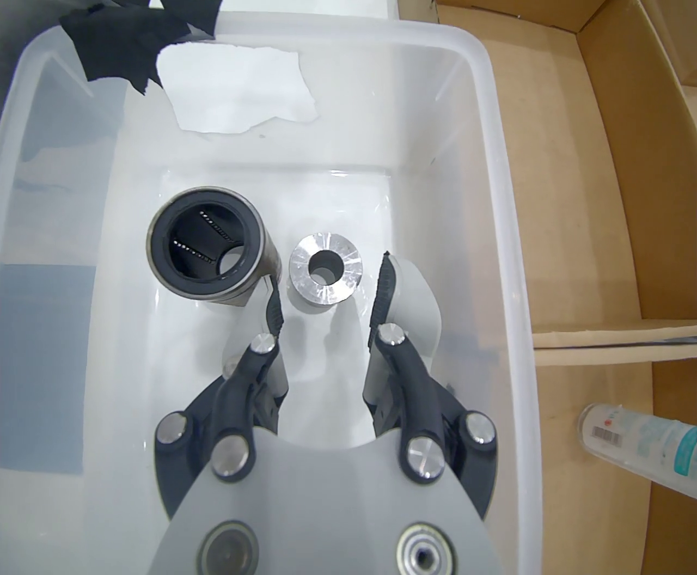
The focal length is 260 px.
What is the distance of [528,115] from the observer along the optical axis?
22.2 cm

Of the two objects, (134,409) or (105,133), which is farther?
(134,409)

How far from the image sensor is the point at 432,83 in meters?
0.127

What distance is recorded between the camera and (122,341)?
16.7cm

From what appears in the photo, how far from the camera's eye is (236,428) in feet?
0.205

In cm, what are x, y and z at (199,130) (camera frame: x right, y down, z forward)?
(-8.6, -8.9, 15.5)

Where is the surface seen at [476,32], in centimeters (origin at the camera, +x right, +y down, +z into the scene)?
(13.1, -23.4, 23.1)

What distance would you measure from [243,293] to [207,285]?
0.018 metres

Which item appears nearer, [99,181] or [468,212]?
[468,212]

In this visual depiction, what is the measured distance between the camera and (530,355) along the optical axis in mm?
91

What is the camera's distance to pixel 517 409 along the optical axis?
89mm

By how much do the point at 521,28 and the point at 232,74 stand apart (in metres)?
0.307

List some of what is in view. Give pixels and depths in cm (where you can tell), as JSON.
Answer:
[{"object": "clear bin", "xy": [494, 162]}, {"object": "black-lined sleeve", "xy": [208, 254], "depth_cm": 15.8}, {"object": "small silver ring", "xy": [326, 268]}]

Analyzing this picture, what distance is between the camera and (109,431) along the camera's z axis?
0.518 feet

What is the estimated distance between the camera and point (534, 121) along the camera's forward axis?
0.221 m

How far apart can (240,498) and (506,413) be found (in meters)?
0.093

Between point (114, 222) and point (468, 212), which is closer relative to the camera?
point (468, 212)
